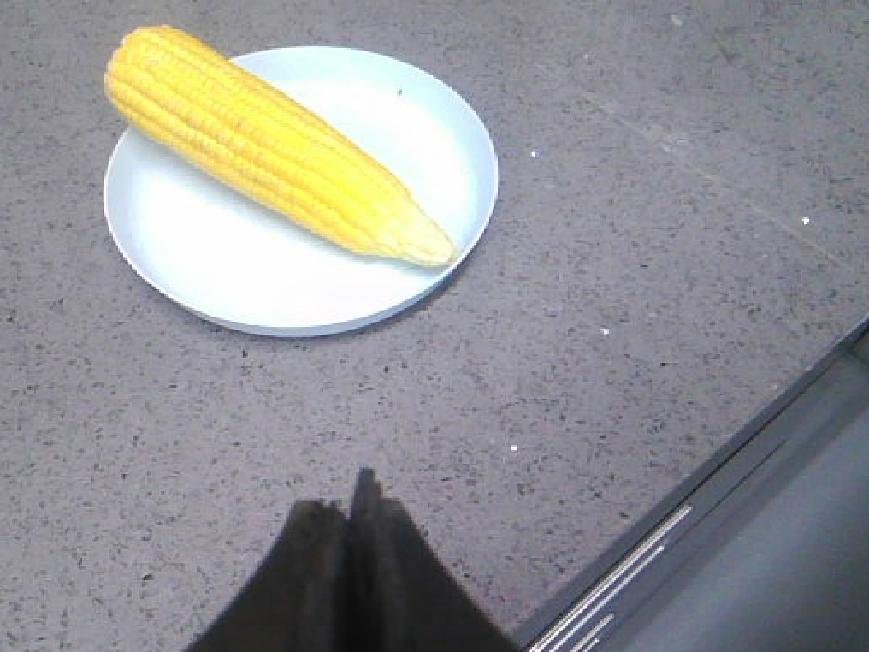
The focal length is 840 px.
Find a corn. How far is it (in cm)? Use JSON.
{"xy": [192, 100], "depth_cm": 36.9}
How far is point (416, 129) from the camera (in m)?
0.427
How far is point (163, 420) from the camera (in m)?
0.344
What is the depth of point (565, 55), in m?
0.464
